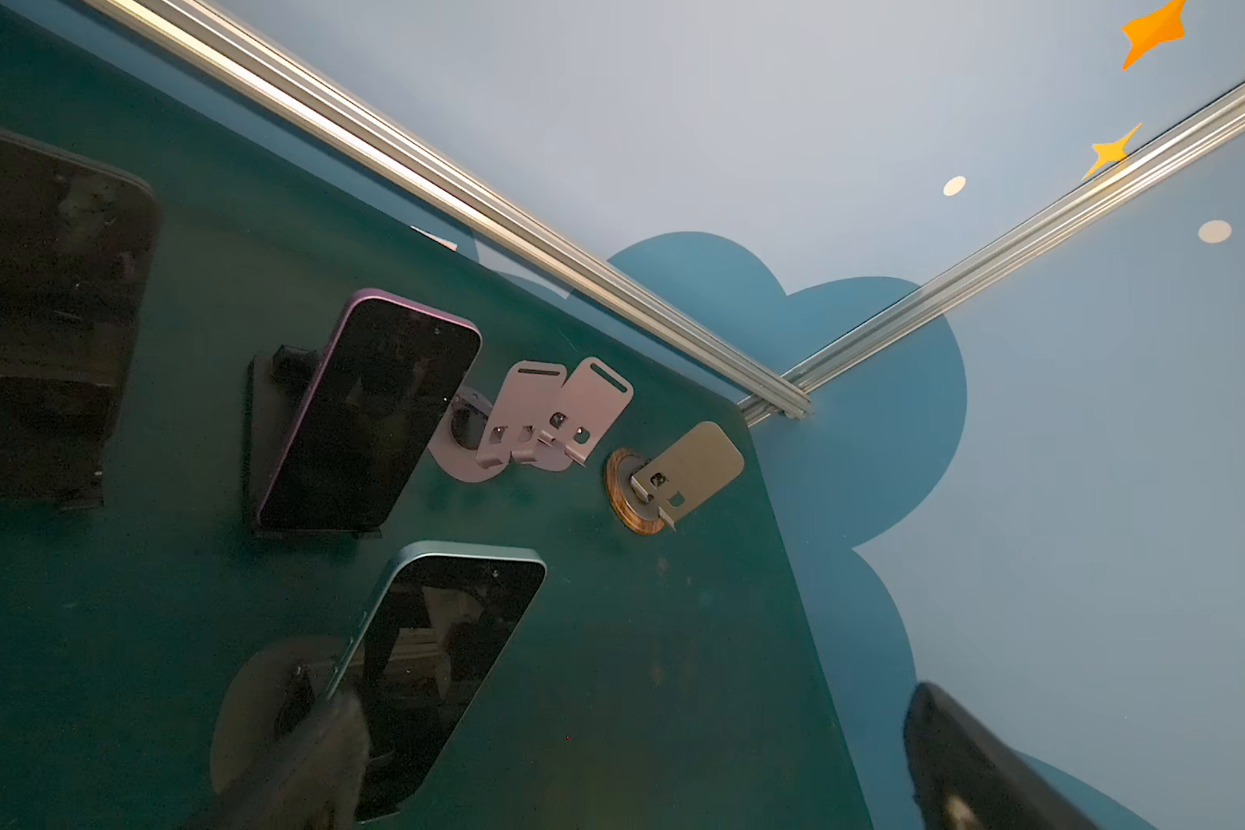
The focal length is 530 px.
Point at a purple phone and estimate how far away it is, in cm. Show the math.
Location: (394, 362)
Edge pixels: (303, 395), (420, 454)
Apparent span = √((420 - 303)² + (454 - 395)²) = 131 px
Real span ≈ 6.9 cm
Depth = focal length · real span / apparent span = 530 · 6.9 / 131 = 27.9 cm
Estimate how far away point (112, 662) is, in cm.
24.0
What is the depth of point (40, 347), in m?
0.203
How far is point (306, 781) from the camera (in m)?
0.073
